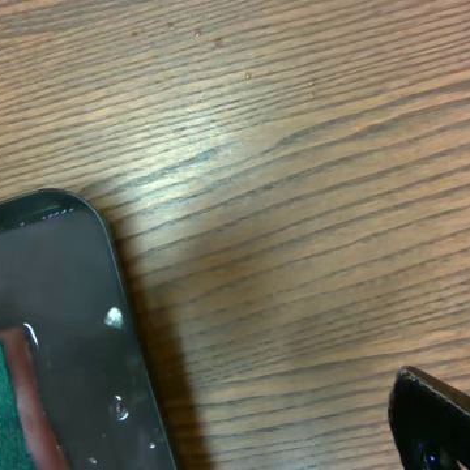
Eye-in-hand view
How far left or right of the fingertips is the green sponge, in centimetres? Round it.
9 cm left.
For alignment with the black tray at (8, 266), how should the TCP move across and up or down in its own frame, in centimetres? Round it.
9 cm left, 4 cm down.
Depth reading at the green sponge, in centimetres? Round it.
20 cm.
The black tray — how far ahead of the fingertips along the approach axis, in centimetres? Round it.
12 cm.
